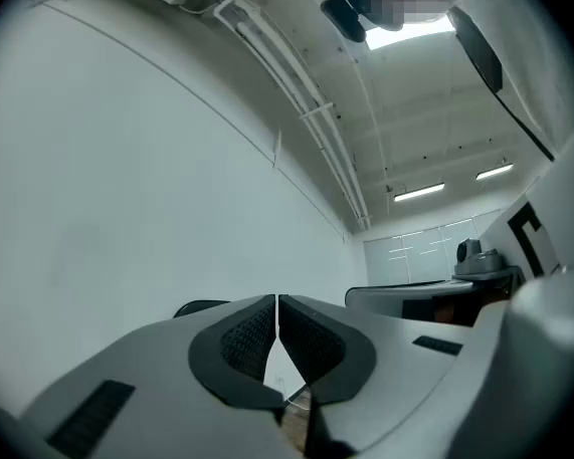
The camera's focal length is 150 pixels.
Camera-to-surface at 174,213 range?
54 cm.
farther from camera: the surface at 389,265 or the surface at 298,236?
The surface at 389,265.
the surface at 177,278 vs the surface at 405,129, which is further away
The surface at 405,129.
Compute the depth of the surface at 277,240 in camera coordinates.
117 cm.
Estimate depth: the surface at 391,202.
393 cm.
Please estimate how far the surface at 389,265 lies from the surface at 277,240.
376 cm.
